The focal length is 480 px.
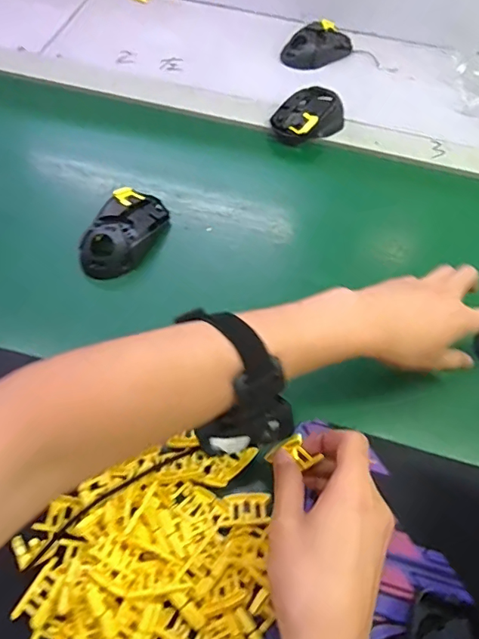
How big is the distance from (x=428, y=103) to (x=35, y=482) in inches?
29.65

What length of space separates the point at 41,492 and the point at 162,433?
72 mm

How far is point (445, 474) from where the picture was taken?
0.411 m

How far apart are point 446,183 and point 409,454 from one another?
42.4 centimetres

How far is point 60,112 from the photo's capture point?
2.385 ft

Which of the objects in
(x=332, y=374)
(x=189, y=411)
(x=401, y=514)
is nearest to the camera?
(x=189, y=411)

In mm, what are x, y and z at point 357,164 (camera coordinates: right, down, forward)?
(165, -217, 673)

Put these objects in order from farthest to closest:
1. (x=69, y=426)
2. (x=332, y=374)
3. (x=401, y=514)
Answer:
(x=332, y=374)
(x=401, y=514)
(x=69, y=426)

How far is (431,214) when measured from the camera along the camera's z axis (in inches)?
27.84

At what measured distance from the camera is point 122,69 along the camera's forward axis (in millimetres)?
716

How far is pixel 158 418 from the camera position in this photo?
0.914 feet

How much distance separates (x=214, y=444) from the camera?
0.331m

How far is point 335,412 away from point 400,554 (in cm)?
12.5

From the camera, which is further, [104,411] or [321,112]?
[321,112]

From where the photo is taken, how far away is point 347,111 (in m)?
0.783

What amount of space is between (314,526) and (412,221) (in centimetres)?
54.7

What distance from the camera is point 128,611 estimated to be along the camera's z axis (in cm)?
33.9

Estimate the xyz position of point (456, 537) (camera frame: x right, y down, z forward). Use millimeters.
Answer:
(178, 179, 395)

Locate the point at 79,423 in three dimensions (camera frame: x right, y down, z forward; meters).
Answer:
(-0.084, 0.054, 0.251)

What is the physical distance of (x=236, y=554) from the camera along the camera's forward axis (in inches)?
14.23

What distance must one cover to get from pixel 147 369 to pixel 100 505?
162mm

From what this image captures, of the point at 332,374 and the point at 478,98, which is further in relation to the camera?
the point at 478,98

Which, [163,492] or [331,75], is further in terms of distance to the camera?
[331,75]
